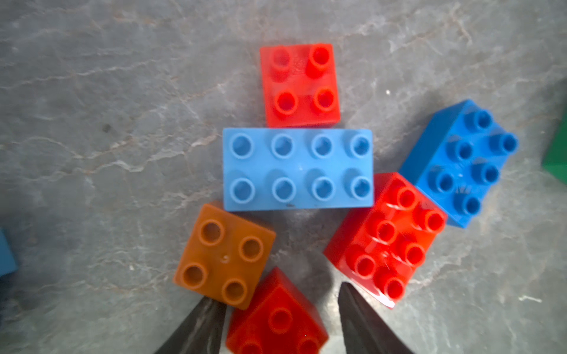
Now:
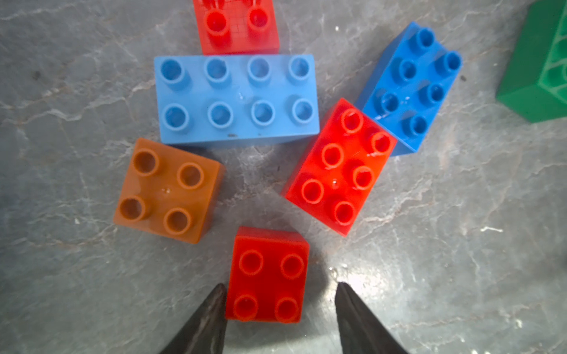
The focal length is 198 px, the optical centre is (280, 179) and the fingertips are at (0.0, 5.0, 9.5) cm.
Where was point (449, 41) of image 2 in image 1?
[497, 108]
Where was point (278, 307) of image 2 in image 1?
out of view
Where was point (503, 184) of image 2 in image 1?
[544, 254]
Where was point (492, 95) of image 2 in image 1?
[537, 163]
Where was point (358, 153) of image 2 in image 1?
[410, 228]
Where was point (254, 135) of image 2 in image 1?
[311, 206]
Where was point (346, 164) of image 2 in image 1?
[397, 239]
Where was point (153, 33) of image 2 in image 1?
[214, 92]
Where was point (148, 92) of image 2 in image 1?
[206, 148]
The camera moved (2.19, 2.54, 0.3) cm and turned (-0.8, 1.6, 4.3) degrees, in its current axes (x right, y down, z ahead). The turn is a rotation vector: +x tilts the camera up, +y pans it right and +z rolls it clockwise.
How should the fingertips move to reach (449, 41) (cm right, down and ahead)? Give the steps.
In image 1: (497, 108)
Lens distortion: small
With the camera's turn undone = (497, 108) rotated by (0.8, -1.6, -4.3) degrees = (481, 91)
Disparity in y = 91 - 41 = 50 px
Pixels from centre = 91 - 179 = -88 px
Depth = (focal length × move down - pixels from centre × move ahead) / disparity = (198 × 2.54 - (-88) × 0.3) / 50 = (502.92 - (-26.4)) / 50 = 529.32 / 50 = 10.6 cm
Right of the camera ≈ 9.0 cm
Down from the camera ≈ -6.9 cm
Offset = (right, down, depth) - fingertips = (9.0, -6.9, 10.6) - (0.0, 5.0, 9.5) = (9.0, -11.9, 1.1) cm
If I closed now, would that point be between the fingertips? no
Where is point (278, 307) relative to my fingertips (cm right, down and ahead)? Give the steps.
In image 1: out of view, so can't triangulate
Depth by eye ≈ 7.8 cm
Right of the camera ≈ -0.1 cm
Down from the camera ≈ 4.8 cm
Offset = (right, down, depth) - fingertips = (-0.1, 4.8, 7.8) - (0.0, 5.0, 9.5) = (-0.1, -0.2, -1.7) cm
If I closed now, would that point be between the fingertips? maybe
